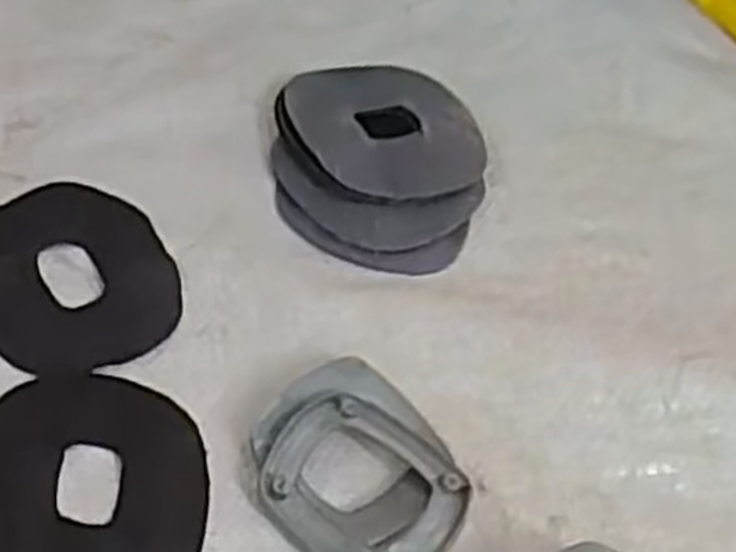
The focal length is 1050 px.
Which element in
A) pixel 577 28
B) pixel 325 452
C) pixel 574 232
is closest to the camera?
pixel 325 452

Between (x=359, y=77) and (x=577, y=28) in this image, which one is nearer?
(x=359, y=77)

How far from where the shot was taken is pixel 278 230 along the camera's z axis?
428 millimetres

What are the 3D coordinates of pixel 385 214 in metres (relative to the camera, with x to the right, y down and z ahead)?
(0.004, -0.025, 0.438)

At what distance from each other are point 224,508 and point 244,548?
0.015 m

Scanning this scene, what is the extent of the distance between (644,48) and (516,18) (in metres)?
0.060

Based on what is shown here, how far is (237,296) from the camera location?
1.314ft

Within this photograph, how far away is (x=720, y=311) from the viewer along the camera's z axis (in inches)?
17.87

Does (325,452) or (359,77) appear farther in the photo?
(359,77)

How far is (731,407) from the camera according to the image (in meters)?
0.421

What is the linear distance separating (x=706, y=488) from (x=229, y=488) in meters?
0.165

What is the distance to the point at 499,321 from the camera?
423 millimetres

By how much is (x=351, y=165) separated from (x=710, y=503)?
6.90 inches

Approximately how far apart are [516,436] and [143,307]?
0.139 metres

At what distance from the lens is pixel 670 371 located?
0.424m

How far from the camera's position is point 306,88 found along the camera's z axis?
0.467 meters

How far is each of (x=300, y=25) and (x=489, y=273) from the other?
153 millimetres

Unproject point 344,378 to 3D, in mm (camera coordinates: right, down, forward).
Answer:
(-10, 36, 378)

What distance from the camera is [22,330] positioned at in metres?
0.358

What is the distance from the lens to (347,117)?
45.9cm

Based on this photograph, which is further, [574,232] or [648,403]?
[574,232]

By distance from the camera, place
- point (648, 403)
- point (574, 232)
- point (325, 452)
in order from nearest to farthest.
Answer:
point (325, 452)
point (648, 403)
point (574, 232)

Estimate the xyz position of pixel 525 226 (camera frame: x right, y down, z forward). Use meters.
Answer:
(0.059, -0.020, 0.462)
